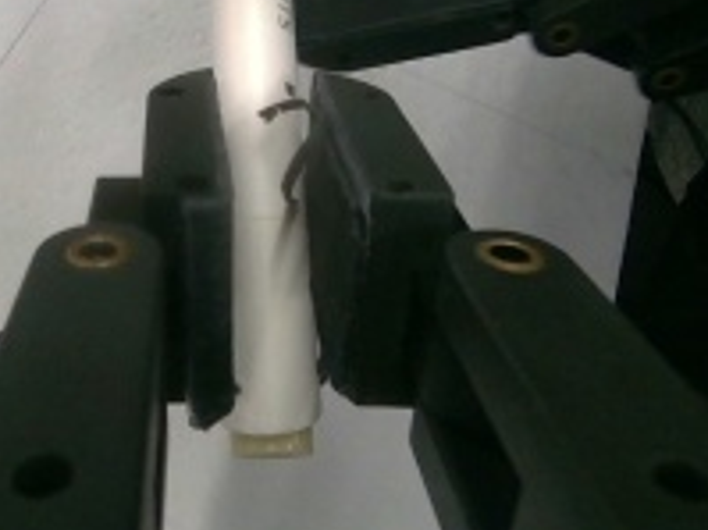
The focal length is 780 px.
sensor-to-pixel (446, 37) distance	135 millimeters
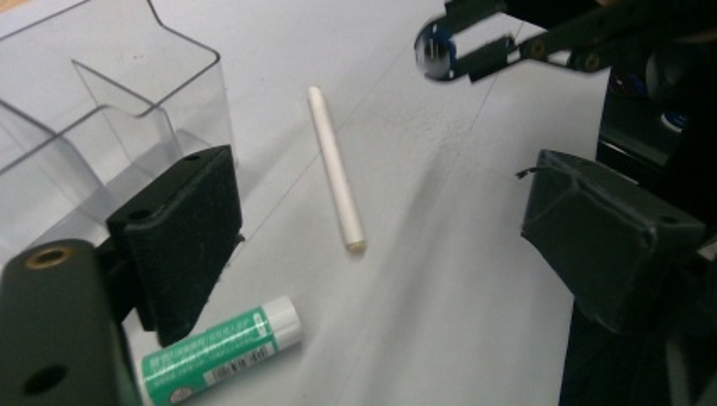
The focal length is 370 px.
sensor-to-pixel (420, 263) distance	236 millimeters
